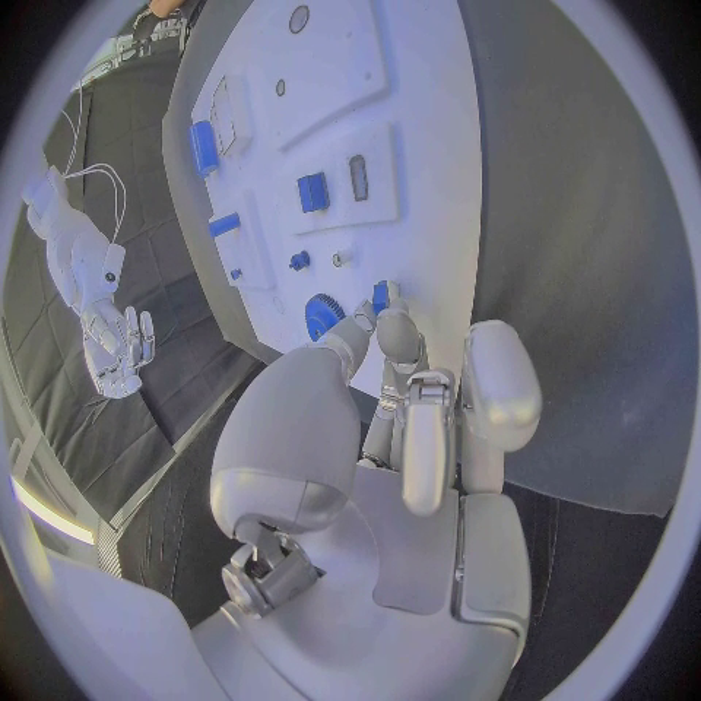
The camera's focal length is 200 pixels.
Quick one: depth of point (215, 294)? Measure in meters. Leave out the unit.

0.479

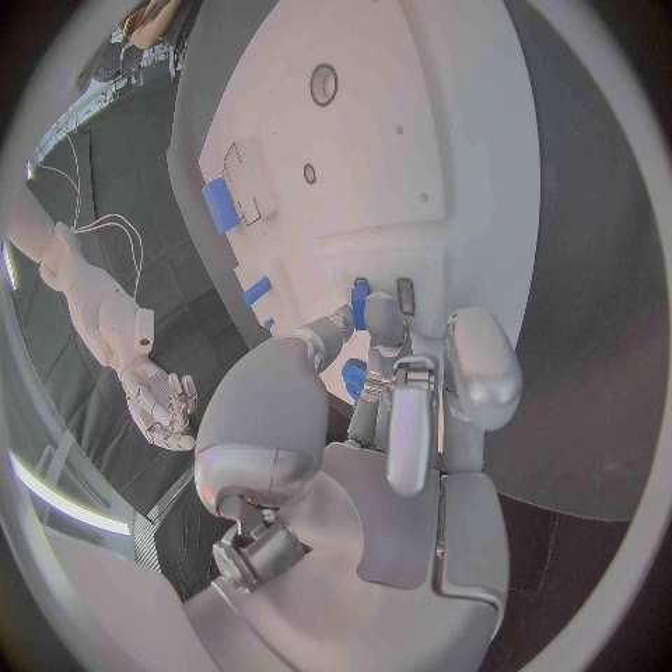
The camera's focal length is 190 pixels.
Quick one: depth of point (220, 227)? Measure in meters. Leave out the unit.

0.214

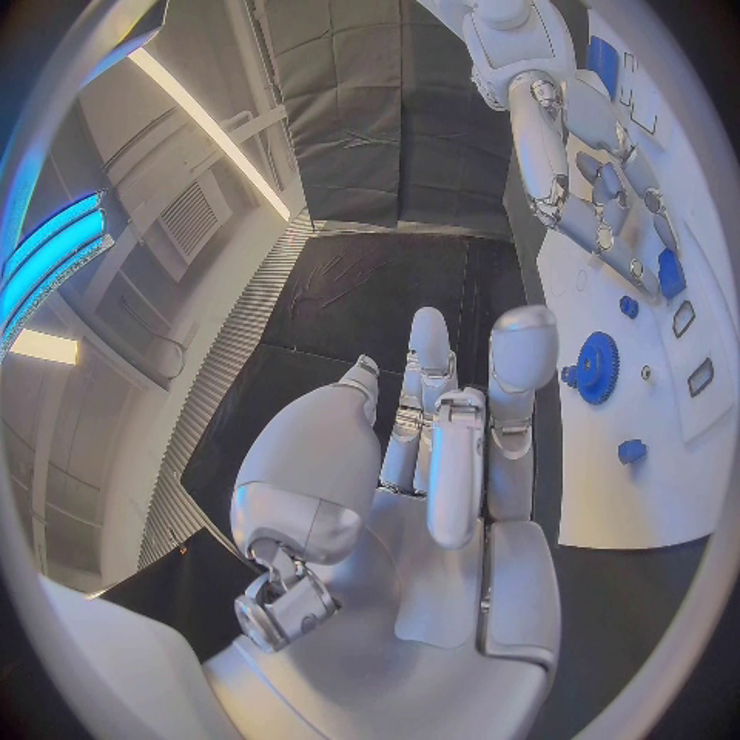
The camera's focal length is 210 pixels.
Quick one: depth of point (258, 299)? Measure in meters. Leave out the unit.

1.488

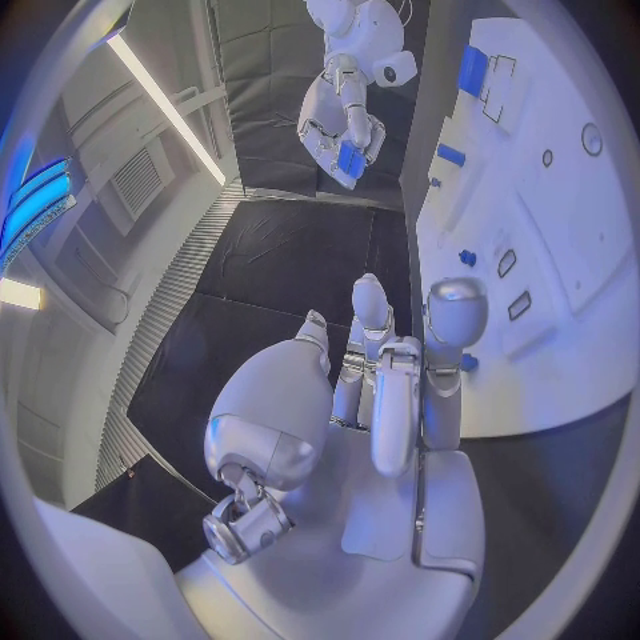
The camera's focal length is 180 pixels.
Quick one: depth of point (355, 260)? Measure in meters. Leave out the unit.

1.084

